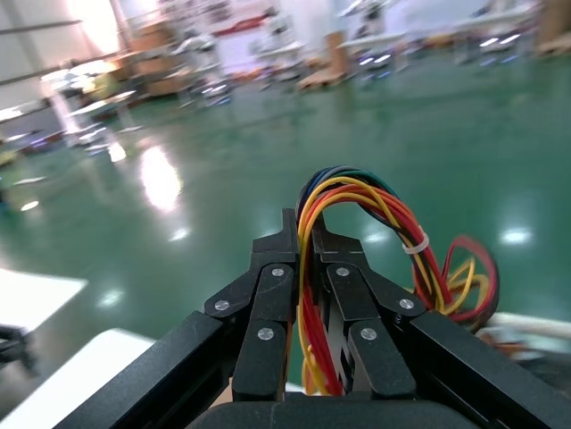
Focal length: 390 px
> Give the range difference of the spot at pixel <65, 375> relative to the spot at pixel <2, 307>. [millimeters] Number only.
-447
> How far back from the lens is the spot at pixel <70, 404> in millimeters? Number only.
1043
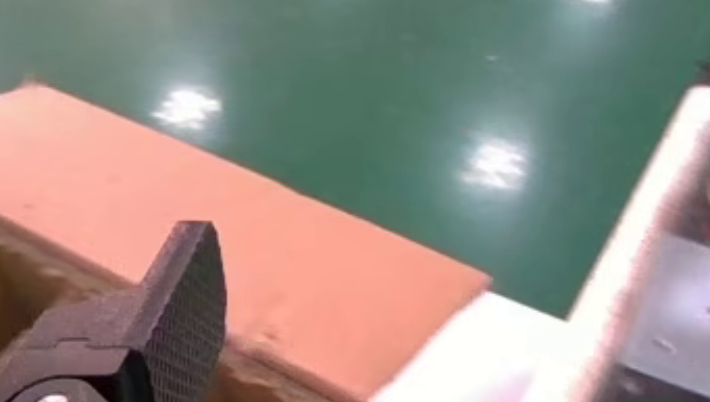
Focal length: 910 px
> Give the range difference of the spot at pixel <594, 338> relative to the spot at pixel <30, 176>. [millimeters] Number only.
-149
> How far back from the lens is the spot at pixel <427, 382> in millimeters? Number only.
436
